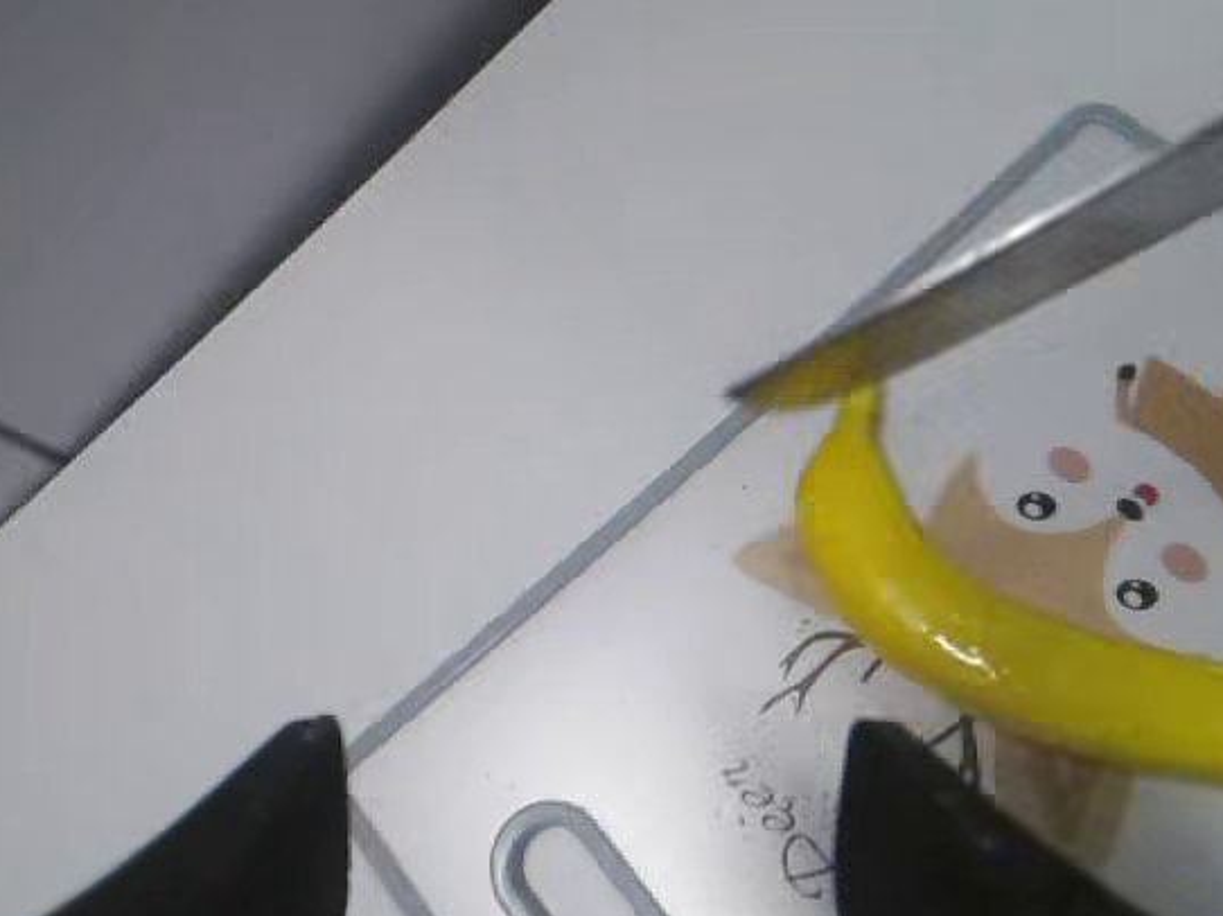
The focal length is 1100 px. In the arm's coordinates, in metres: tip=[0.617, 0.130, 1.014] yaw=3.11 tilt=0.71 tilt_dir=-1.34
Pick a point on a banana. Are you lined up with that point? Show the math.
Banana: at (1145, 709)
Going straight down, the gripper lands at: (738, 853)
Gap right in the image ≈ 0.112 m
Gap up in the image ≈ 0.039 m
Image right, in the arm's axes = (cos(yaw), sin(yaw)) = (cos(3.11), sin(3.11)) = (-1.000, 0.032)
Image up, in the arm's axes = (-sin(yaw), cos(yaw)) = (-0.032, -1.000)
Move = gap right × image right + gap up × image up = 0.112 × (-1.000, 0.032) + 0.039 × (-0.032, -1.000) = (-0.113, -0.035) m
Target = tip + move = (0.617, 0.130) + (-0.113, -0.035) = (0.504, 0.095) m
Distance to move = √((-0.113)² + (-0.035)²) = 0.118 m
Lined up (within 0.02 m)? 0.118 ≥ 0.02, so no
